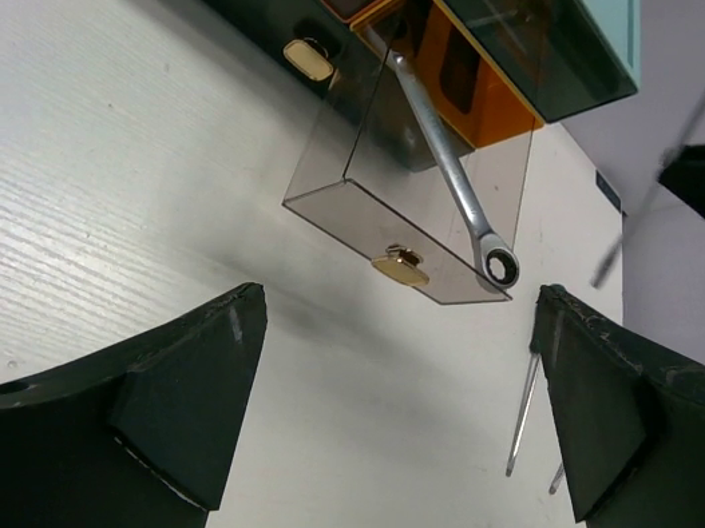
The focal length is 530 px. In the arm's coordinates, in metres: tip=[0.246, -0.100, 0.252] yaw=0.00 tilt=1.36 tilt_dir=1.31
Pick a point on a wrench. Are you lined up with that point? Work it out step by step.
Wrench: at (488, 246)
Spot straight below the gripper: (85, 361)
Gap right in the picture ~ 0.184 m
Gap up in the picture ~ 0.084 m
Picture right, in the arm's axes = (cos(yaw), sin(yaw)) = (cos(0.00), sin(0.00)) = (1.000, 0.000)
Picture up, in the arm's axes = (-sin(yaw), cos(yaw)) = (0.000, 1.000)
Move = gap right * picture right + gap up * picture up = 0.184 * (1.000, 0.000) + 0.084 * (0.000, 1.000) = (0.184, 0.084) m
New position = tip + move = (0.246, -0.100) + (0.184, 0.084) = (0.430, -0.016) m
Length of the move = sqrt(0.184**2 + 0.084**2) = 0.202 m
Lined up (within 0.02 m)? 0.202 >= 0.02, so no
